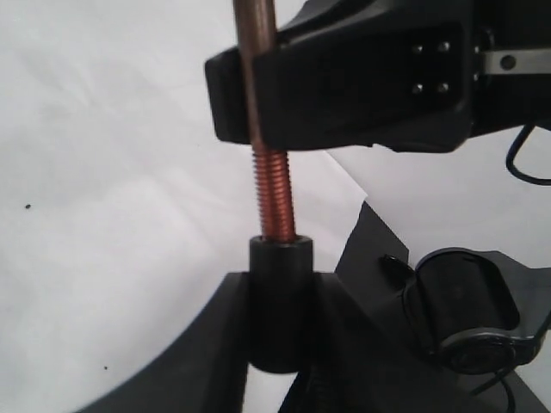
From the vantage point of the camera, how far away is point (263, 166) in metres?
0.11

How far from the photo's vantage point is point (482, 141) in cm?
57.8

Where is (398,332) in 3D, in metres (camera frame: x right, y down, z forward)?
(0.102, 0.121, 0.357)

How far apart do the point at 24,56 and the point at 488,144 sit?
54.3 centimetres

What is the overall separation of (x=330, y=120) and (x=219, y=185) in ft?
1.09

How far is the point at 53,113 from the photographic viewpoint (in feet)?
1.11

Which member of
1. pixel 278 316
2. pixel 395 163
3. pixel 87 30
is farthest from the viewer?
pixel 395 163

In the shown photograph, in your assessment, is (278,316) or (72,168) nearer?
(278,316)

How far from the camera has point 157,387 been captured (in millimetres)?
66

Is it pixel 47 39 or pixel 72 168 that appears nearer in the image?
pixel 72 168

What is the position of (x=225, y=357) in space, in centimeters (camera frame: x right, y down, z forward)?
(-0.9, 3.0, 7.6)

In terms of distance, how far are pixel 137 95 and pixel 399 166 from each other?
15.36 inches

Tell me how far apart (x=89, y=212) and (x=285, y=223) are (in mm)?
240

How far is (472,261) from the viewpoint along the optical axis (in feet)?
1.20

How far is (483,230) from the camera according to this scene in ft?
2.02

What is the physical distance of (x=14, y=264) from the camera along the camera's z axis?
0.25 metres

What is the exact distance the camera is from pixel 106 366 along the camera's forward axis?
25.5 cm

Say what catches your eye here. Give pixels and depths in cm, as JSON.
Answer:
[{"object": "sleeve", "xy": [281, 300], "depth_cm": 10.5}, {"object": "bolt", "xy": [273, 194], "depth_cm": 10.9}]
